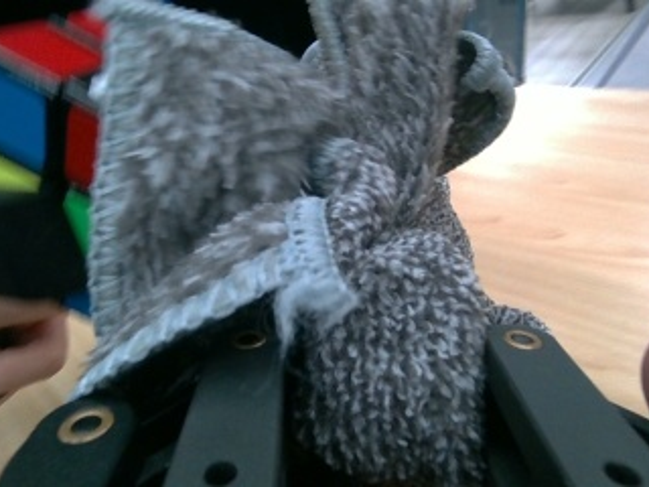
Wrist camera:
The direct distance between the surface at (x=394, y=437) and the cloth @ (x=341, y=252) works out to 2.9 centimeters.
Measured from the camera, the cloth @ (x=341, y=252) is 7.3 centimeters away.
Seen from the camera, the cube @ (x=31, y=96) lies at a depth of 7.3 centimeters.
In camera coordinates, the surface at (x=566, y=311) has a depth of 24.1 centimeters.
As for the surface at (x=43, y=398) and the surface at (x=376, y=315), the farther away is the surface at (x=43, y=398).
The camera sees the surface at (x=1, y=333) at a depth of 15.5 centimeters.
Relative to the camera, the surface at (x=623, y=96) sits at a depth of 41.9 centimeters.
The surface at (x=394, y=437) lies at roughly 6.4 centimeters from the camera.
